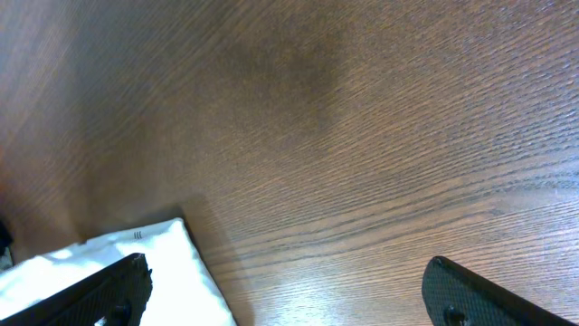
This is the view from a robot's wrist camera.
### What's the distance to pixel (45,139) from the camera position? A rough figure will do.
37 centimeters

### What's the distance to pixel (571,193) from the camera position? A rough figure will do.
14 centimeters

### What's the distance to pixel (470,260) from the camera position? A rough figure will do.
18 centimeters

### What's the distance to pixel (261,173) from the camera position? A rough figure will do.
23 centimeters

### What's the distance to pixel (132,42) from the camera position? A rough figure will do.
25 centimeters

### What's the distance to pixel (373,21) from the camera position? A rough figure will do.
16 centimeters

